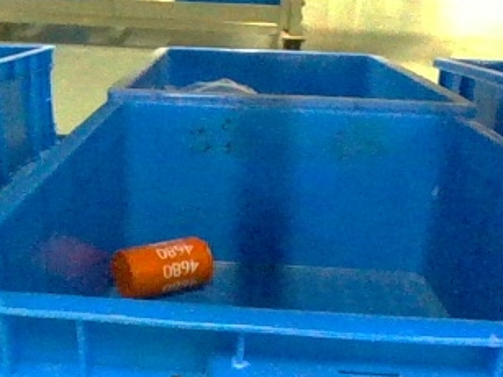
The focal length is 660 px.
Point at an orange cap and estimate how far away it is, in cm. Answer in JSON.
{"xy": [163, 266], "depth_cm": 56.5}
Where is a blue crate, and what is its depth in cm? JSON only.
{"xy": [318, 340], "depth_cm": 20.7}
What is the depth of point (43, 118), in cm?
99.2
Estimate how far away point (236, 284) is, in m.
0.618
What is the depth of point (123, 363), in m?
0.221
